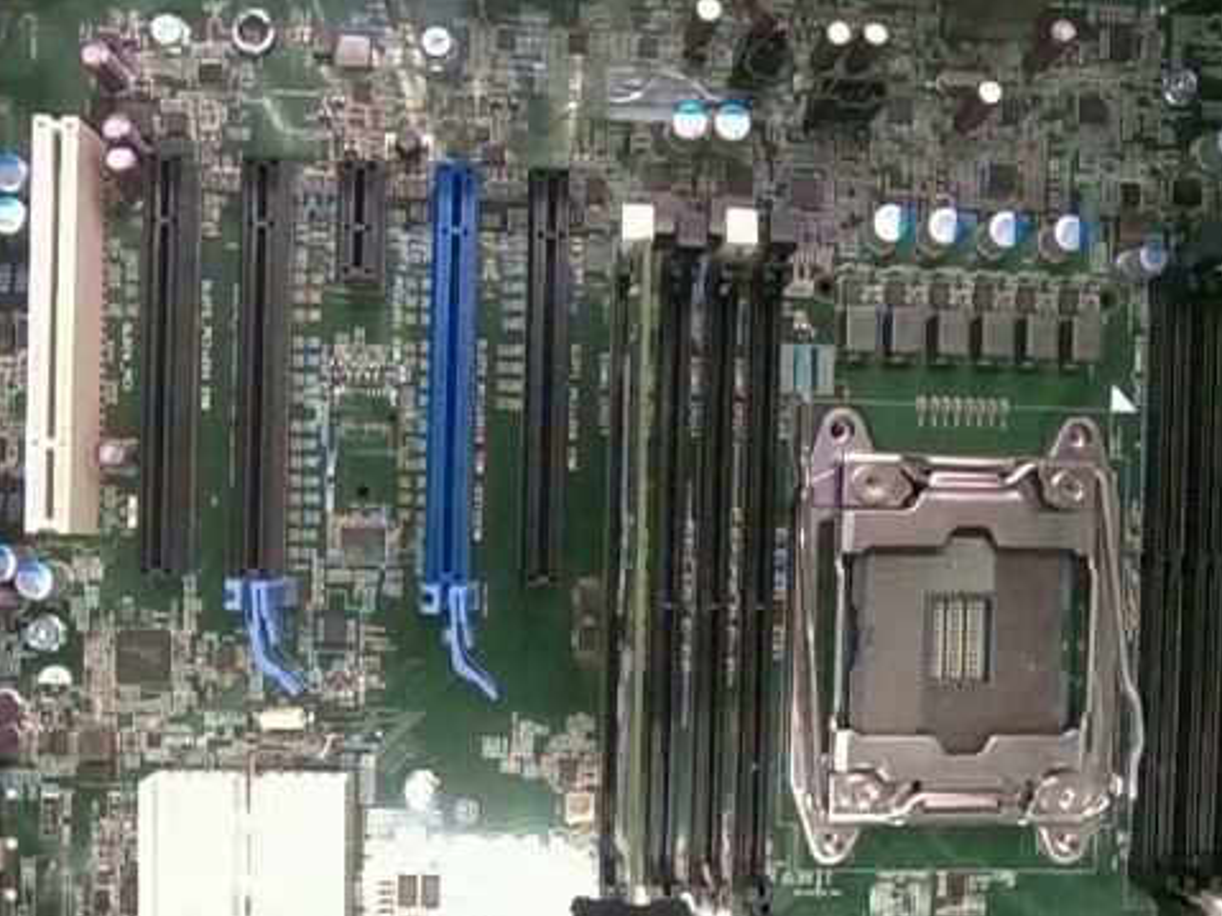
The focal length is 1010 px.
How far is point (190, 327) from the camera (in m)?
0.220
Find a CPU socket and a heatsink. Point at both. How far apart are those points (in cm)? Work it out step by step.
CPU socket: at (960, 682), depth ≈ 22.9 cm
Heatsink: at (246, 879), depth ≈ 21.5 cm
Difference across the image ≈ 16.4 cm
Depth difference = 22.9 − 21.5 = 1.4 cm
Total distance = √(difference across the image² + depth difference²) = √(16.4² + 1.4²) = 16.5 cm
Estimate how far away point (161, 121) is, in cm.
22.0
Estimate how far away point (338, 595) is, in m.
0.224
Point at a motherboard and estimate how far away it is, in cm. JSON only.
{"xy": [682, 432], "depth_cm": 22.5}
